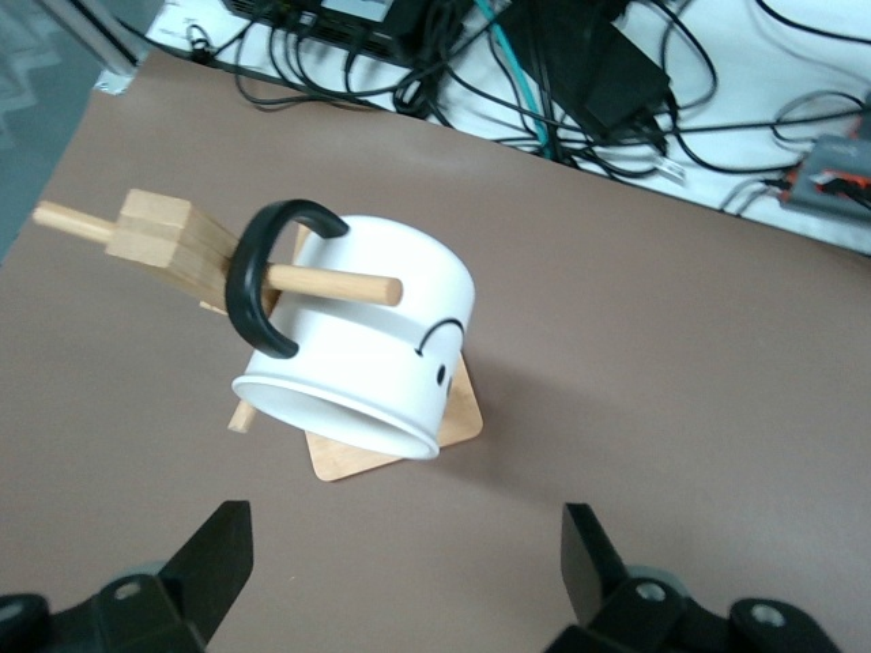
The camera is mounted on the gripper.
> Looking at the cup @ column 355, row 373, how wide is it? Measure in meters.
0.098m
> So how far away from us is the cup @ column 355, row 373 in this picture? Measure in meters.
0.197m
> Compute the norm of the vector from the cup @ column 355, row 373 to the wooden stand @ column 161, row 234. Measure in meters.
0.082m
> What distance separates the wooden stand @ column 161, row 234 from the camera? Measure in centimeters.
17.7cm
